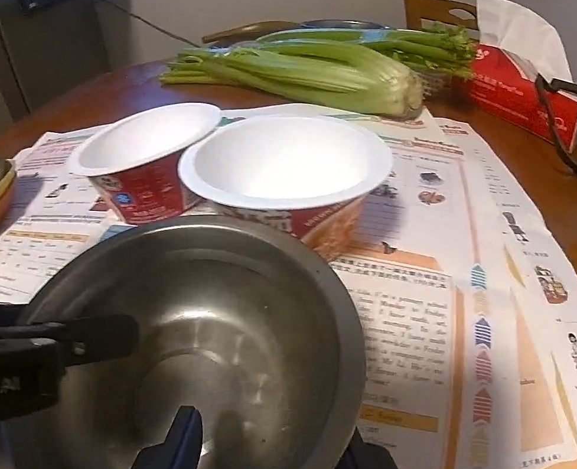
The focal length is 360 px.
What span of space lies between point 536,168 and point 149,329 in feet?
1.19

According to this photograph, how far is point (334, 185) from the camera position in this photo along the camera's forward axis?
0.702ft

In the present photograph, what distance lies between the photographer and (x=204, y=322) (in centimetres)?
15.8

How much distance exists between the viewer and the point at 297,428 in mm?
116

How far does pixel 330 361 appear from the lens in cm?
11.5

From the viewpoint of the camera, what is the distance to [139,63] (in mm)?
1342

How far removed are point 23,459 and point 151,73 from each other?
69.9cm

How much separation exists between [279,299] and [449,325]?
8.6 cm

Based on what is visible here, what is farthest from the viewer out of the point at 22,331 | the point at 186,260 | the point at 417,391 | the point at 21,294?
the point at 21,294

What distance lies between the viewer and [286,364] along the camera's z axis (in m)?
0.14

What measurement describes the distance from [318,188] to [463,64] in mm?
255

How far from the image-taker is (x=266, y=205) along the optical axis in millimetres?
150

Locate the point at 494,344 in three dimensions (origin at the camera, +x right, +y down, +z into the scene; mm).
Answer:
(103, 48, 153)

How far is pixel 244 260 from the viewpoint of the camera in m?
0.15

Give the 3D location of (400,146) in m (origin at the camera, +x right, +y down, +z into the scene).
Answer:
(0.097, -0.081, 0.304)

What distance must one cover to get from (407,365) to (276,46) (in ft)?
1.36

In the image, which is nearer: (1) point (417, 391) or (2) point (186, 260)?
(1) point (417, 391)

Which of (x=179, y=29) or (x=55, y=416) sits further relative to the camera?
(x=179, y=29)

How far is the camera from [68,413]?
0.12 m

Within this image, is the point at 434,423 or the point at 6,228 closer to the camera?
the point at 434,423

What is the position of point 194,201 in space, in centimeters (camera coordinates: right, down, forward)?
(-6.2, -2.4, 23.7)

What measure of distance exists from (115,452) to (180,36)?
152.6cm

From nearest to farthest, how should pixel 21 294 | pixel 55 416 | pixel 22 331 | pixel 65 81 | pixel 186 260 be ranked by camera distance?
pixel 22 331, pixel 55 416, pixel 186 260, pixel 21 294, pixel 65 81
